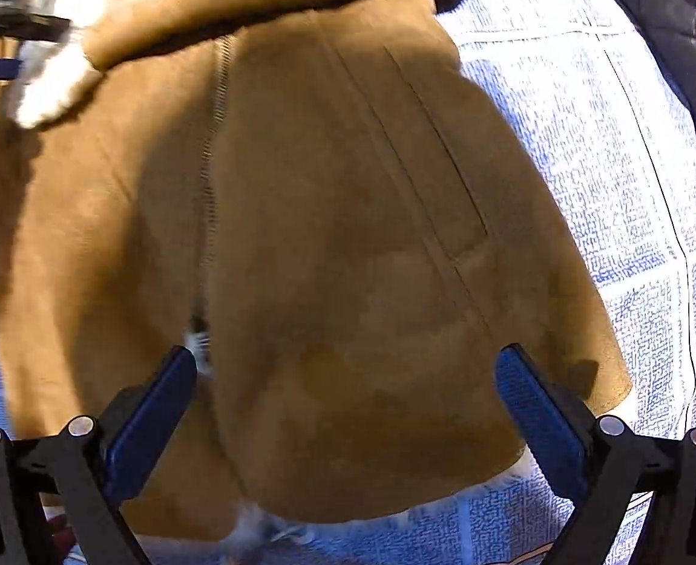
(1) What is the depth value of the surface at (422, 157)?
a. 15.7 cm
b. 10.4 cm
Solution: a.
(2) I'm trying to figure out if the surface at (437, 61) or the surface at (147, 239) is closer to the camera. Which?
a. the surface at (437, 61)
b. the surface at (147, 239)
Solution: a.
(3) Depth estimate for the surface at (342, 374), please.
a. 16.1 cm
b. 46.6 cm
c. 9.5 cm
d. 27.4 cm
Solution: a.
